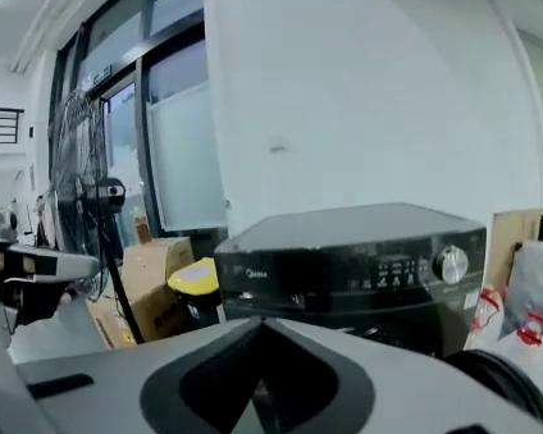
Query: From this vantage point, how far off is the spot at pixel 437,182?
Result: 90.7 cm
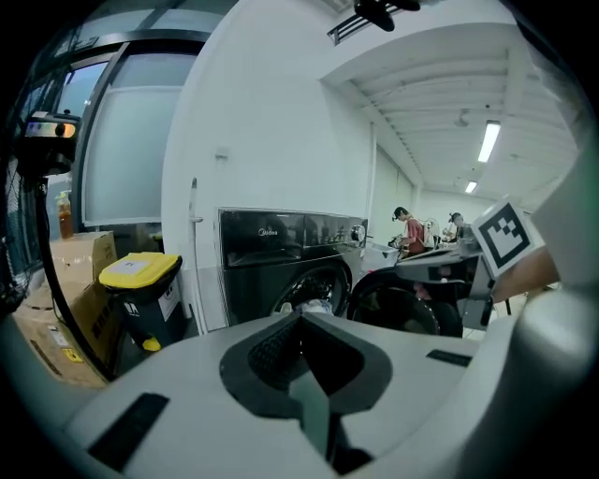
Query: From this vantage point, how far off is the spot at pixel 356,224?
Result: 53.0 cm
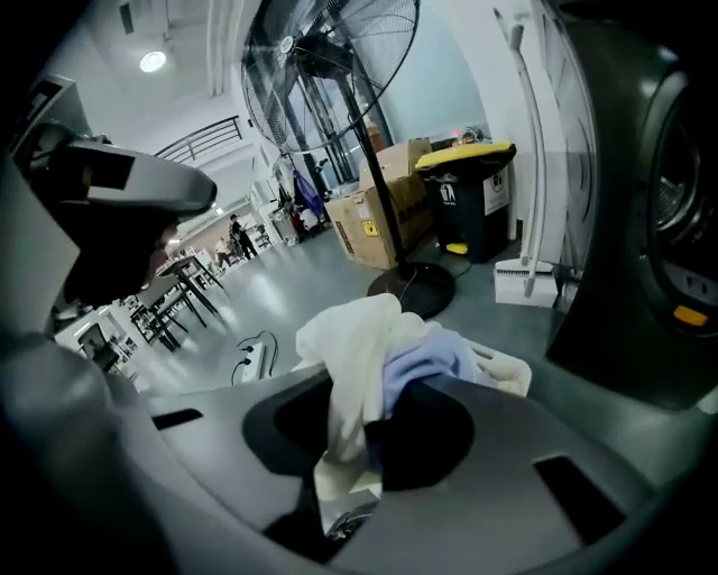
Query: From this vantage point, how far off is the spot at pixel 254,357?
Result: 69.2 cm
